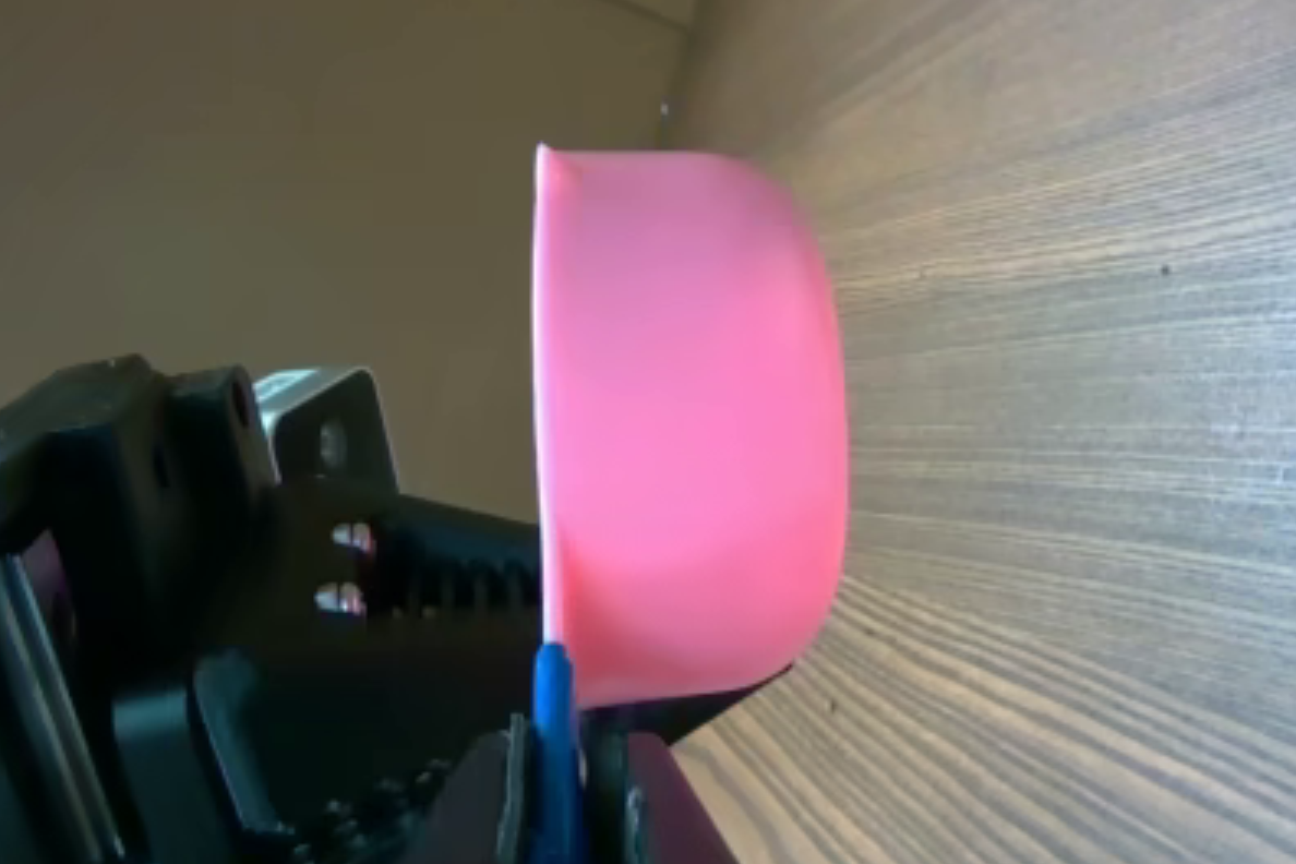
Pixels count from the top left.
(1) Give your best guess for how wide the pink scoop is. [centimetres] Round it. Digits only.
Solution: 3
(2) Check the length of the pink scoop. [centimetres] Round it. Digits only.
Solution: 6
(3) distance camera the pink scoop
[centimetres] Round it. Digits only.
Solution: 11
